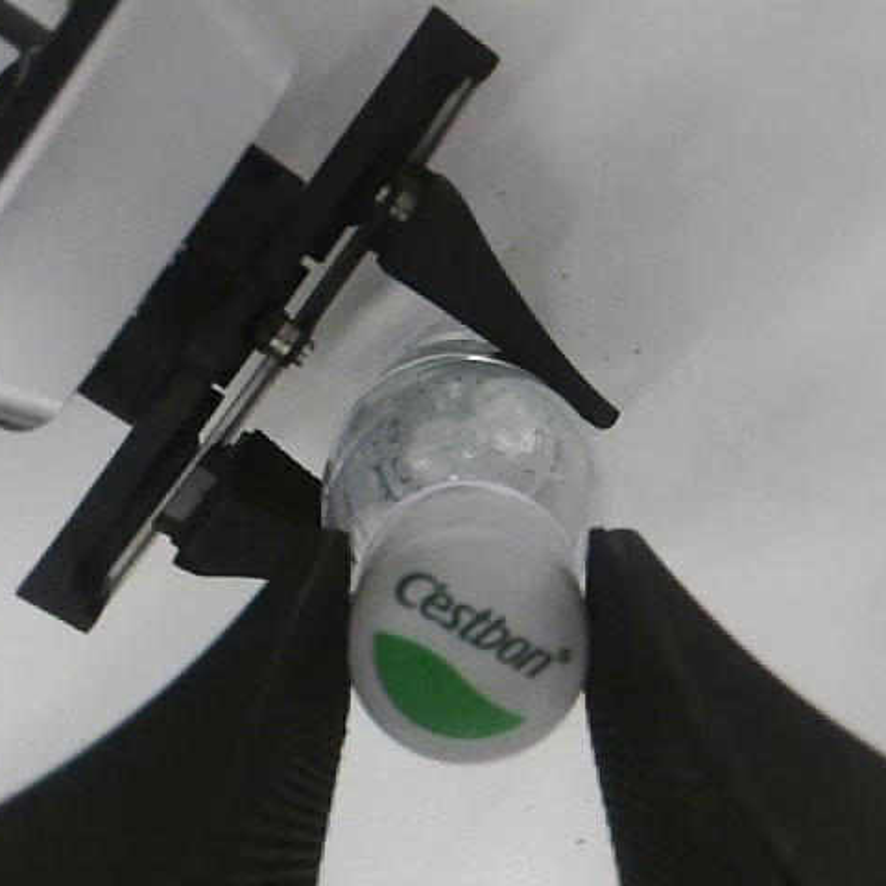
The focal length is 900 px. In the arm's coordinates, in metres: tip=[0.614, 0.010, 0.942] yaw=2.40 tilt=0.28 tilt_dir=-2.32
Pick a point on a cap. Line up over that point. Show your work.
Cap: pixel (467, 637)
Spot straight below the gripper: (472, 599)
Offset right in the picture ≈ -0.001 m
Offset up in the picture ≈ -0.002 m
Picture right, in the arm's axes = (cos(yaw), sin(yaw)) = (cos(2.40), sin(2.40)) = (-0.737, 0.675)
Picture up, in the arm's axes = (-sin(yaw), cos(yaw)) = (-0.675, -0.737)
Move = offset right · picture right + offset up · picture up = -0.001 · (-0.737, 0.675) + (-0.002) · (-0.675, -0.737) = (0.002, 0.001) m
Goal = tip + move = (0.614, 0.010) + (0.002, 0.001) = (0.616, 0.011) m
Distance to move = √(0.002² + 0.001²) = 0.002 m
Lined up to begin with (within 0.02 m)? 0.002 < 0.02, so yes
